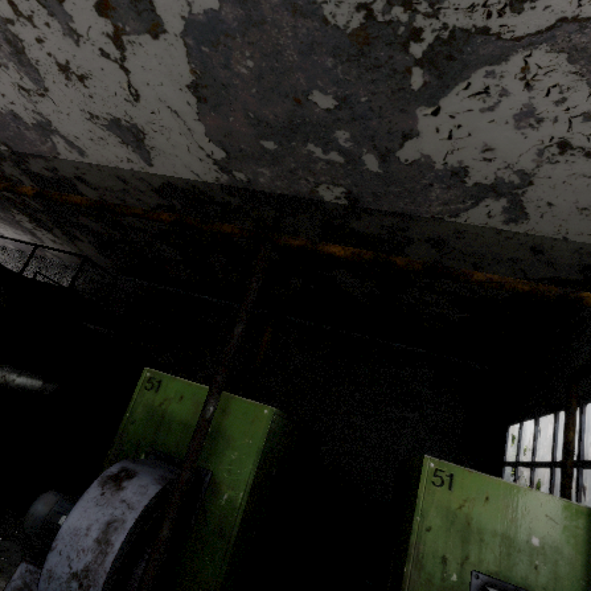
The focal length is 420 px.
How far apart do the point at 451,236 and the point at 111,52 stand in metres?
6.37

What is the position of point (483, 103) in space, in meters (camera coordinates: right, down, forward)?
(2.23, -2.29, 4.91)

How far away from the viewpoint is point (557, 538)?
4711 millimetres

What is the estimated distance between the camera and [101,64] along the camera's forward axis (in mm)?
6172

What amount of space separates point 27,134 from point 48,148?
49cm

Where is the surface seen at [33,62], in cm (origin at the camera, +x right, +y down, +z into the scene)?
(-428, -382, 660)

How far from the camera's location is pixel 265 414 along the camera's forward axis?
567 centimetres

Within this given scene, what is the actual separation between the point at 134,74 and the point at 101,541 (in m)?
6.06

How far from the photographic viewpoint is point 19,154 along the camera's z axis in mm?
10060

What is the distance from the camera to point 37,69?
674 cm

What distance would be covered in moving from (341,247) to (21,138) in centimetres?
890

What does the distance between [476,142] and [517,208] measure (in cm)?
162

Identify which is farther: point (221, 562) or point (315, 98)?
point (315, 98)

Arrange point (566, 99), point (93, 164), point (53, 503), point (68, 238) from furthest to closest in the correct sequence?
point (68, 238), point (93, 164), point (53, 503), point (566, 99)

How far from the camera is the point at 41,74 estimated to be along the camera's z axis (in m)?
6.84

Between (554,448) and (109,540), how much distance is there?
9.11 m

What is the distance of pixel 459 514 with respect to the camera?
16.2 feet

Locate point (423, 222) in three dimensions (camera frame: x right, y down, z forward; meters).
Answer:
(2.34, -1.36, 7.70)

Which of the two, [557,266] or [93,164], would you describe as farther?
[93,164]

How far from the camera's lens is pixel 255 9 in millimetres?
4584

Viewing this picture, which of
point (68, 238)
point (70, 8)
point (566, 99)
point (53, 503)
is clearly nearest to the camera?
point (566, 99)

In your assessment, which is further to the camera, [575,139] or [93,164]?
[93,164]

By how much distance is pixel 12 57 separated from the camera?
663 centimetres
